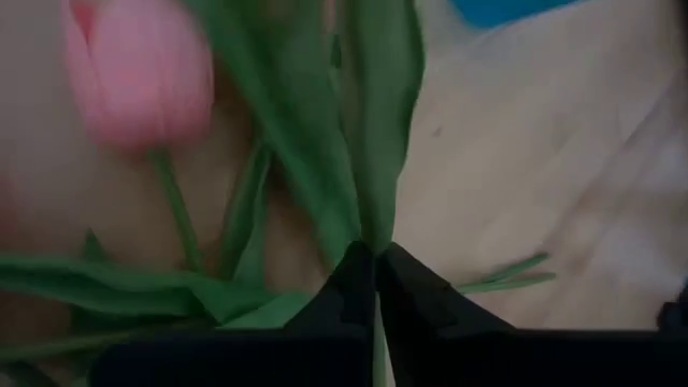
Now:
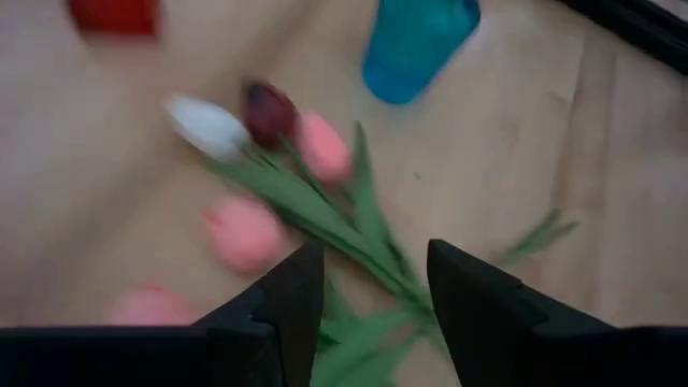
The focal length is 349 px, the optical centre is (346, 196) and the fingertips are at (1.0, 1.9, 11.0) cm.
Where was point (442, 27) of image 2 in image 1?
out of view
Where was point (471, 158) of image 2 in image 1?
[499, 151]
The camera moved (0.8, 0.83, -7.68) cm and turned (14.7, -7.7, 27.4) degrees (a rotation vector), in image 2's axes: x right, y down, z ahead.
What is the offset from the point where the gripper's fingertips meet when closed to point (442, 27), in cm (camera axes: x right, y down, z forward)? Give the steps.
Same point in image 1: out of view, so can't triangulate
Depth by eye ≈ 21.0 cm
Right of the camera = (x - centre x) * depth / focal length = (442 - 346) * 21.0 / 349 = 5.8 cm
Down from the camera = (y - centre y) * depth / focal length = (27 - 196) * 21.0 / 349 = -10.2 cm
From the fingertips = (right, down, depth) - fingertips = (5.8, -10.2, 21.0) - (1.0, 1.9, 11.0) = (4.8, -12.1, 10.0) cm
Would the fingertips close on that exact spot? no
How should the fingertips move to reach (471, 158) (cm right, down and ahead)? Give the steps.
Same point in image 1: (499, 151)
Lens distortion: small
Without the rotation = (499, 151) rotated by (-14.7, 7.7, -27.4) degrees = (533, 158)
Parallax in x = 533 - 471 = 62 px
Pixels from centre = 533 - 346 = 187 px
Depth = (focal length * move right - pixels from centre * move ahead) / parallax = (349 * 0.8 - 187 * (-7.68)) / 62 = (279.2 - (-1436.16)) / 62 = 1715.36 / 62 = 27.7 cm
Right of the camera = (x - centre x) * depth / focal length = (471 - 346) * 27.7 / 349 = 9.9 cm
Down from the camera = (y - centre y) * depth / focal length = (158 - 196) * 27.7 / 349 = -3.0 cm
From the fingertips = (right, down, depth) - fingertips = (9.9, -3.0, 27.7) - (1.0, 1.9, 11.0) = (8.9, -4.9, 16.7) cm
Would the fingertips close on that exact spot? no
